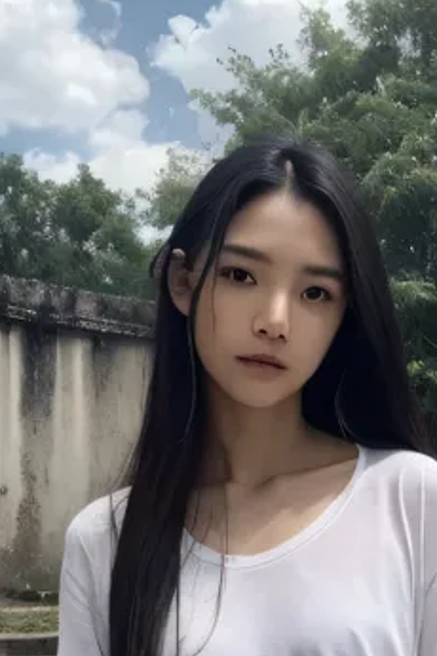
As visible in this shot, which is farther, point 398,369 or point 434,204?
point 434,204

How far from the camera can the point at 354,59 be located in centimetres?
1029

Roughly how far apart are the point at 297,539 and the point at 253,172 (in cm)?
42

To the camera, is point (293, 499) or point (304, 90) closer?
point (293, 499)

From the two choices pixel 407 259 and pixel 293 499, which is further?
pixel 407 259

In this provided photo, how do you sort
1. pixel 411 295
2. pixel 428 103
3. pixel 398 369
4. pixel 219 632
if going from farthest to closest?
pixel 428 103 → pixel 411 295 → pixel 398 369 → pixel 219 632

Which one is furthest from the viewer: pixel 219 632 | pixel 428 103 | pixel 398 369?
pixel 428 103

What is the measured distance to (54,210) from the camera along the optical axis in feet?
68.2

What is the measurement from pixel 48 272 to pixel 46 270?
0.12 metres

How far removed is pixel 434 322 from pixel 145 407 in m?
6.72

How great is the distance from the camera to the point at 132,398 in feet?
27.5

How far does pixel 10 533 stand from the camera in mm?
7449

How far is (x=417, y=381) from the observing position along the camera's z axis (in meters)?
7.47

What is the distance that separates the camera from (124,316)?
8.39 m

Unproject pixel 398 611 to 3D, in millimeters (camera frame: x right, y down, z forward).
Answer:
(183, 288, 1034)

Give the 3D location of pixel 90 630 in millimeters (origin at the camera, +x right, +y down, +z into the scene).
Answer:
(-145, 338, 1149)

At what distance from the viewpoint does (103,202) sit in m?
21.0

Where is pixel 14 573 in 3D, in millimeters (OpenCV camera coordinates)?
(-1461, 1749, 7385)

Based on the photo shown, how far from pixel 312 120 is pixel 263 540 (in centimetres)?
921

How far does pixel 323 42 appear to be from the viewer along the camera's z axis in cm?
1065

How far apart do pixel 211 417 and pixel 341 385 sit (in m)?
0.16

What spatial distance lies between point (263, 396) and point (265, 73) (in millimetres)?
10224

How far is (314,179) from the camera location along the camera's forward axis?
1.21 m
